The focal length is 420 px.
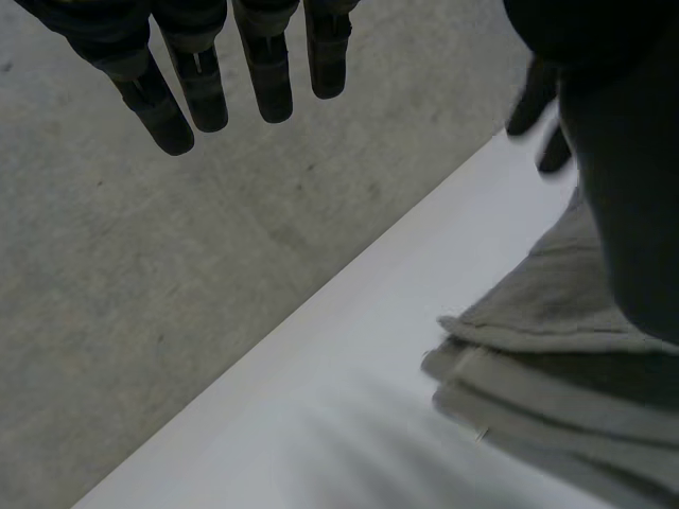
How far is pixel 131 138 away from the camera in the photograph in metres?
0.576

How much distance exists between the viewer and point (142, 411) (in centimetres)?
58.0

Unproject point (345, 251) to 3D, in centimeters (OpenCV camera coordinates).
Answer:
(0.8, -1.1, 71.6)

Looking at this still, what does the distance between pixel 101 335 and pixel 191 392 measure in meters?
0.148

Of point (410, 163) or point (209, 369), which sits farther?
point (410, 163)

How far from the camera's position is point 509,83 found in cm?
89.0

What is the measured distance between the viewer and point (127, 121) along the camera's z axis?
57.4 centimetres

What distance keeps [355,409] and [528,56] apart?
0.889 m

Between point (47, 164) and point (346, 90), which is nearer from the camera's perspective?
point (47, 164)

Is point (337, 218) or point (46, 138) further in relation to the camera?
point (337, 218)

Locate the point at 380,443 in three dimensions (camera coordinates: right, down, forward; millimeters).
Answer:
(32, 148, 330)

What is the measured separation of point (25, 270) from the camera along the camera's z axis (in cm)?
52.3

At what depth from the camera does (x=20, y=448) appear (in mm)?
522

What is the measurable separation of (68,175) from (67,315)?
0.605 feet

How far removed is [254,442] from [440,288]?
0.858 feet

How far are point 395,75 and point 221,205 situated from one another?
40.3cm

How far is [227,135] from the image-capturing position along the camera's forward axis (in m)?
0.633

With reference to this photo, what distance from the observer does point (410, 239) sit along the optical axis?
0.652 m

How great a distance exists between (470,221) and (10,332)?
618 millimetres

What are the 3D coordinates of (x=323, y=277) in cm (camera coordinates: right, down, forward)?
(-2.9, 3.2, 69.7)

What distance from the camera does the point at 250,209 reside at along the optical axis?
2.123 feet
